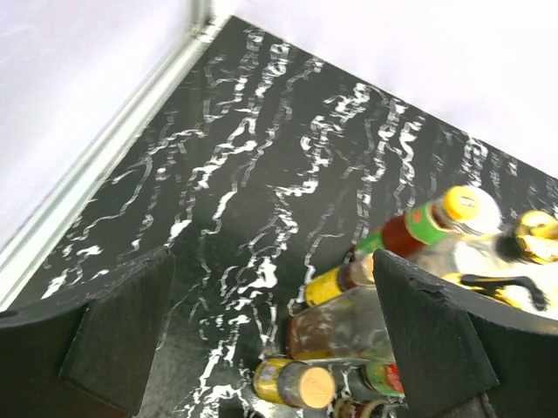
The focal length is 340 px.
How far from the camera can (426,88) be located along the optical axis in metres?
0.592

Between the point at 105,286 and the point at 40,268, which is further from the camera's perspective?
the point at 40,268

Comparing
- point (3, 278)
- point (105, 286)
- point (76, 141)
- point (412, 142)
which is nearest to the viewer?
point (105, 286)

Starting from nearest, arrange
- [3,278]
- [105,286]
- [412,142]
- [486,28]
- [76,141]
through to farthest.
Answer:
[105,286]
[3,278]
[76,141]
[486,28]
[412,142]

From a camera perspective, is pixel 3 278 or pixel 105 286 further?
pixel 3 278

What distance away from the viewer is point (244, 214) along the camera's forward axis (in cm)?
45.4

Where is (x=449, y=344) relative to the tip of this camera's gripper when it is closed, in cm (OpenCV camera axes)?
(4.5, 1.5, -6.3)

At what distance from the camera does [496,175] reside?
0.609m

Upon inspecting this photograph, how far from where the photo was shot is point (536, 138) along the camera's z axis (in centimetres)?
59.7

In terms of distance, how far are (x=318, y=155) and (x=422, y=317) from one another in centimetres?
44.1

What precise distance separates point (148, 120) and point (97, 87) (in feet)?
0.240

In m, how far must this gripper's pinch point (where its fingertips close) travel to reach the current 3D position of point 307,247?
0.312

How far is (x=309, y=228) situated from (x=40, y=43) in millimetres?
360

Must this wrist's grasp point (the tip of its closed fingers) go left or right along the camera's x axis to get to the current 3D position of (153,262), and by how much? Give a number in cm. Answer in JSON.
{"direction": "left", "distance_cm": 4.4}

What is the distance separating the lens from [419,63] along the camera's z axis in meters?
0.559

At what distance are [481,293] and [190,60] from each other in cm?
52.7

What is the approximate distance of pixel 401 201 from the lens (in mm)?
531

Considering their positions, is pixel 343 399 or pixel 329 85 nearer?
pixel 343 399

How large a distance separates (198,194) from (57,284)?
18.8cm

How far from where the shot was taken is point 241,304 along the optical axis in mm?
407

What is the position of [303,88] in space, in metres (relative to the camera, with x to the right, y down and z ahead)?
(0.040, -0.210, 0.575)

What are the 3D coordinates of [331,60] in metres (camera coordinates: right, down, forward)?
(0.094, -0.276, 0.615)

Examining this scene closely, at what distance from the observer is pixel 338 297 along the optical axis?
281 millimetres

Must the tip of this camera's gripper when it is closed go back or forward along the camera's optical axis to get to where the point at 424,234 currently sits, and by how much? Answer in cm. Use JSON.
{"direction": "forward", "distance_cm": 19.5}

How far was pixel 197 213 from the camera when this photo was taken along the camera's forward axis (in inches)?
17.27

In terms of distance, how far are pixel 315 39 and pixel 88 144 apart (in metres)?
0.408

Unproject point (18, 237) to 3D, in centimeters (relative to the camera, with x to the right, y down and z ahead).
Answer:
(-30.1, 2.9, 38.7)
